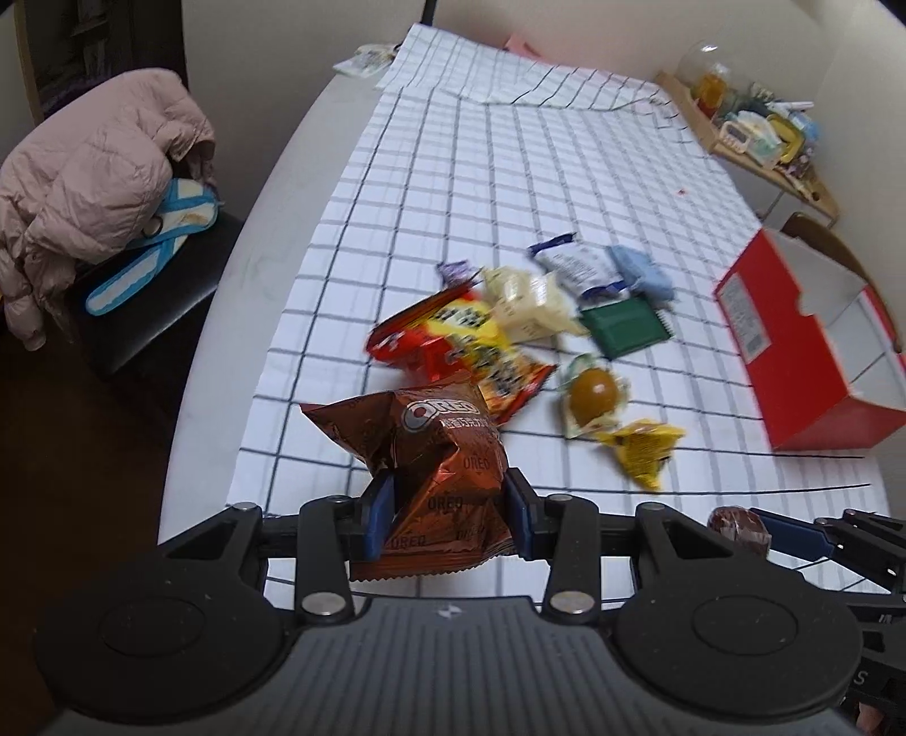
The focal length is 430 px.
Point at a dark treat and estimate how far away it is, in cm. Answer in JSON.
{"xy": [435, 433], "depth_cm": 13.4}
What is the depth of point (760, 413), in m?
0.347
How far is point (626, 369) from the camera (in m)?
0.341
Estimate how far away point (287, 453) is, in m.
0.254
